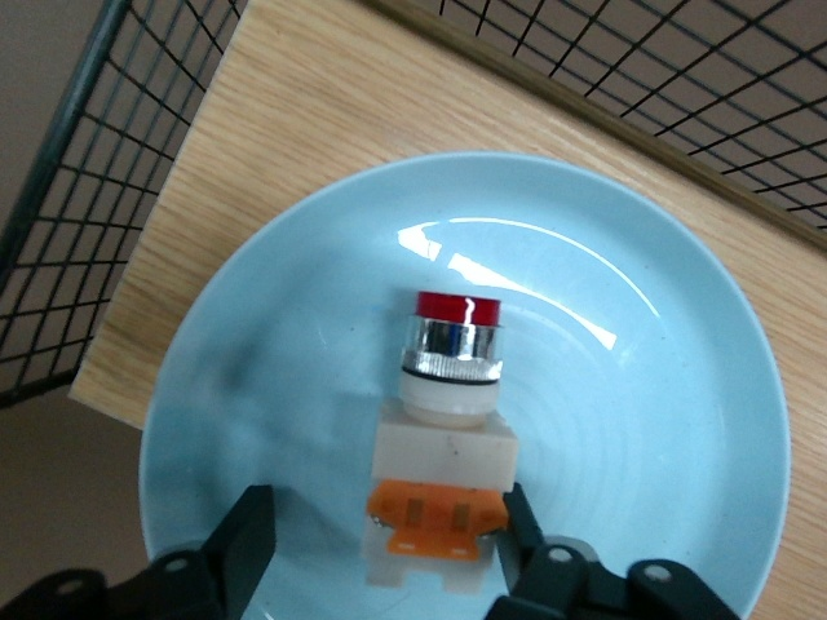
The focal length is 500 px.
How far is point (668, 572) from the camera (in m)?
0.101
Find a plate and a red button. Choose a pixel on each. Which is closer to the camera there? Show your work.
Plate: at (641, 401), depth: about 16.5 cm
Red button: at (458, 309), depth: about 13.2 cm
Depths: 13.2 < 16.5
Closer: red button
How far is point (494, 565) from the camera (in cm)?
16.2
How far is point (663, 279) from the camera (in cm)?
15.4
